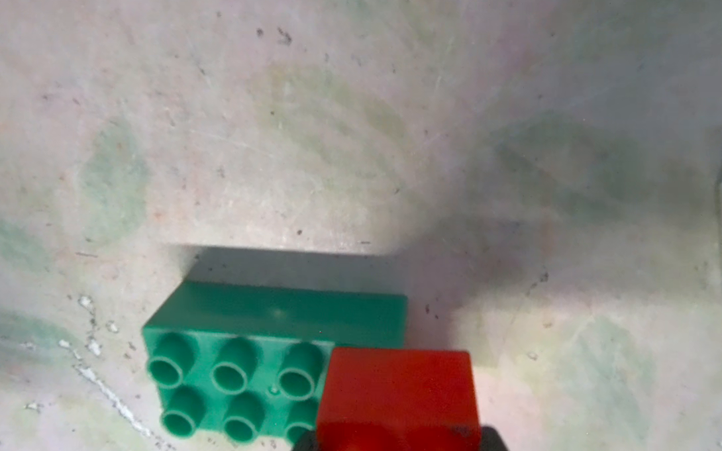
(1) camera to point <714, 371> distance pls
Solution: 11.5 cm
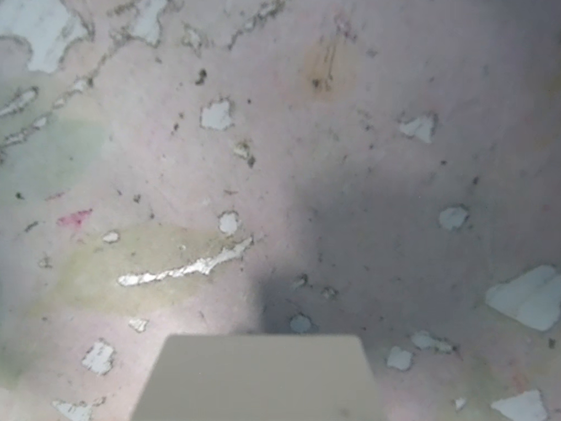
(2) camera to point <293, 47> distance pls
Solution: 9.2 cm
